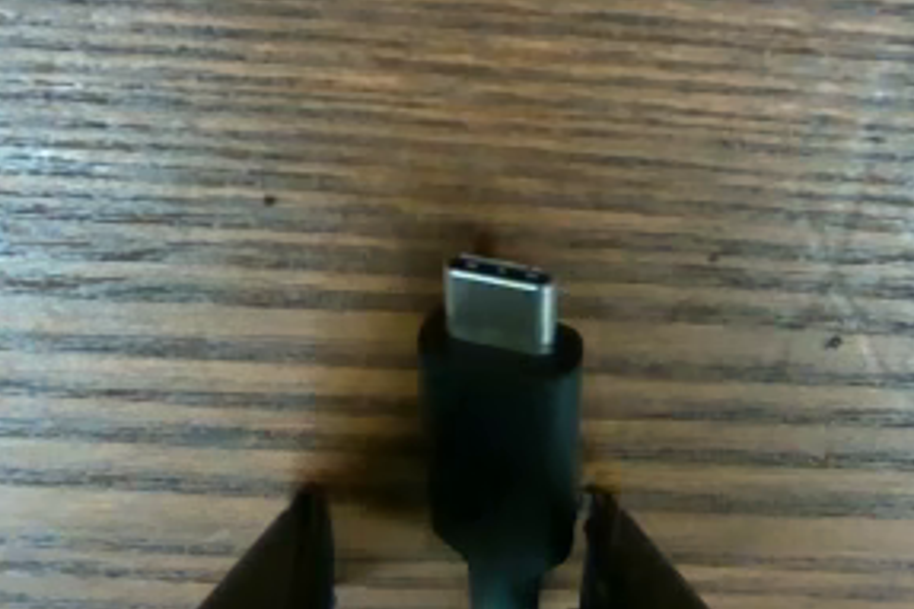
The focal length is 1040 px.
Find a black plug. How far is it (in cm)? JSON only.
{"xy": [501, 352], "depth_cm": 7.9}
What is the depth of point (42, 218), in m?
0.077
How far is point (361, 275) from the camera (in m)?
0.079
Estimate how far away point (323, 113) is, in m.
0.072
